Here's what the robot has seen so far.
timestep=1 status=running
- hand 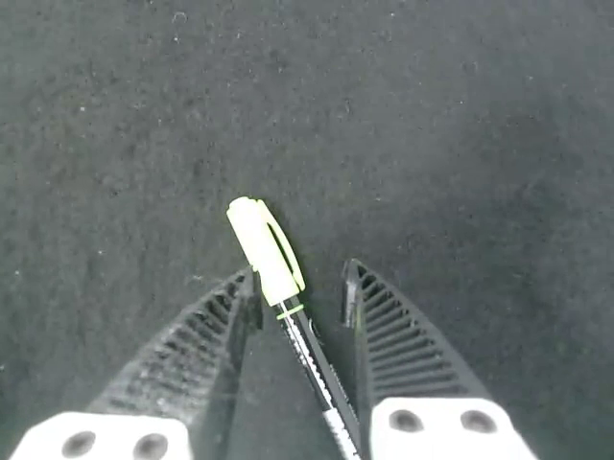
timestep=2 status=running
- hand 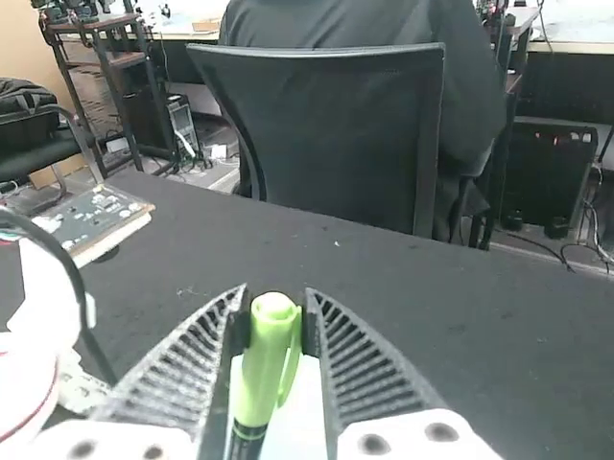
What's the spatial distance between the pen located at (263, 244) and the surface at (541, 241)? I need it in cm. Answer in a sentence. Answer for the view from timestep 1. The vector from the pen located at (263, 244) to the surface at (541, 241) has a length of 10.8 centimeters.
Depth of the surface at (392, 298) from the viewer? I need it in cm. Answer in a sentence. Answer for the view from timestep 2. The range from the camera to the surface at (392, 298) is 41.2 centimeters.
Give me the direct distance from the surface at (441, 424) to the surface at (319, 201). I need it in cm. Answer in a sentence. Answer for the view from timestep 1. The estimated distance from the surface at (319, 201) to the surface at (441, 424) is 10.5 centimeters.
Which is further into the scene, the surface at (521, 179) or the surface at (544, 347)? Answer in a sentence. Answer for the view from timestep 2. Between the surface at (544, 347) and the surface at (521, 179), the one that lies farther from the camera is the surface at (521, 179).
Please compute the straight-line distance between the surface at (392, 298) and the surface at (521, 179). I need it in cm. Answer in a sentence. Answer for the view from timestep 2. The surface at (392, 298) and the surface at (521, 179) are 118.5 centimeters apart.
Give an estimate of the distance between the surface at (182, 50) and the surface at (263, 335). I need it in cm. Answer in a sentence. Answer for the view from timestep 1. As the crow flies, the surface at (182, 50) to the surface at (263, 335) is 12.1 centimeters.
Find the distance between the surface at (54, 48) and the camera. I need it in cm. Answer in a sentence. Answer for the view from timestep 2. The range from the camera to the surface at (54, 48) is 175.9 centimeters.
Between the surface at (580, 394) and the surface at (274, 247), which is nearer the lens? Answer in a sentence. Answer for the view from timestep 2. When the surface at (274, 247) and the surface at (580, 394) are compared by distance to the camera, the closer is the surface at (580, 394).
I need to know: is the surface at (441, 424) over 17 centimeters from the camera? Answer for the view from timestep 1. no
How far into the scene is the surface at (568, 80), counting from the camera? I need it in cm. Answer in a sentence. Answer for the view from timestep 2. The surface at (568, 80) is at a depth of 124.0 centimeters.
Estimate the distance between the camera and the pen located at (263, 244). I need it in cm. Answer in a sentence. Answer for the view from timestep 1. The camera is separated from the pen located at (263, 244) by 15.7 centimeters.
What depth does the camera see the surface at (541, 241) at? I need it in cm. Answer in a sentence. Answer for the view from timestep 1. The depth of the surface at (541, 241) is 17.0 centimeters.
